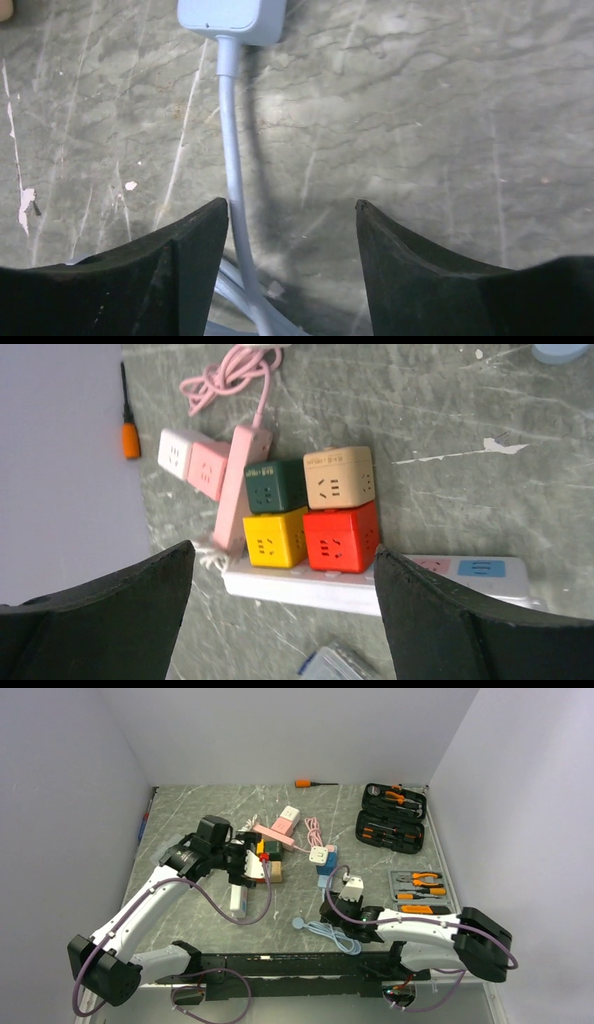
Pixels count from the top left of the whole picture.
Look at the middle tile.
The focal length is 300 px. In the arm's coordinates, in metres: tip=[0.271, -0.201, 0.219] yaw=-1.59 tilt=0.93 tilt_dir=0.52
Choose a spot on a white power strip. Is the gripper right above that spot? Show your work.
White power strip: at (364, 585)
Going straight down, the gripper lands at: (403, 512)
Gap right in the image ≈ -0.009 m
Gap up in the image ≈ -0.058 m
Image right, in the arm's axes = (cos(yaw), sin(yaw)) = (cos(-1.59), sin(-1.59)) = (-0.019, -1.000)
Image up, in the arm's axes = (-sin(yaw), cos(yaw)) = (1.000, -0.019)
Move = gap right * image right + gap up * image up = -0.009 * (-0.019, -1.000) + (-0.058) * (1.000, -0.019) = (-0.058, 0.010) m
New position = tip + move = (0.271, -0.201) + (-0.058, 0.010) = (0.213, -0.191) m
Distance to move = sqrt((-0.058)^2 + 0.010^2) = 0.059 m
Lined up (within 0.02 m)? 0.059 >= 0.02, so no
